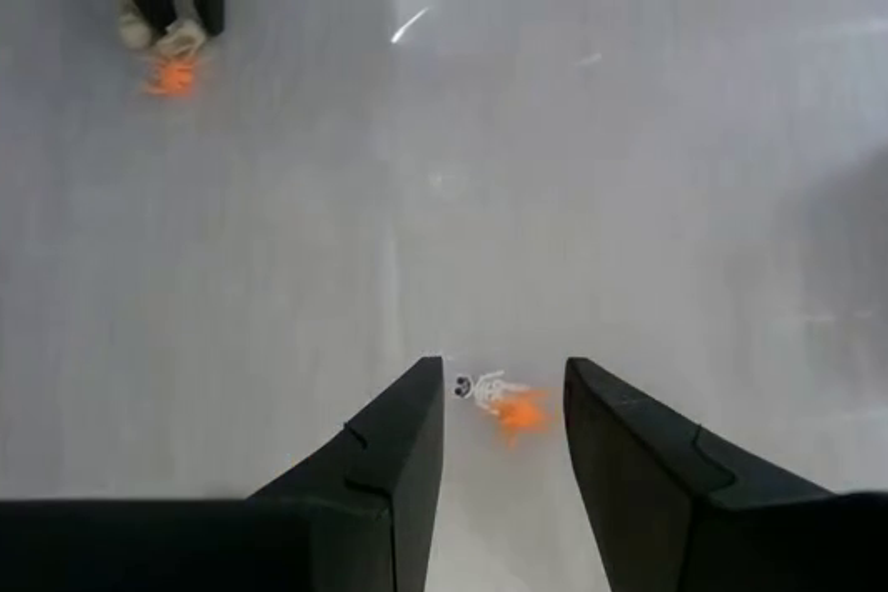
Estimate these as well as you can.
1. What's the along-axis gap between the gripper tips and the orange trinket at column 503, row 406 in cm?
11.0
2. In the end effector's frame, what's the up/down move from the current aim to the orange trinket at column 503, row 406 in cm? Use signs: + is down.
+7.3
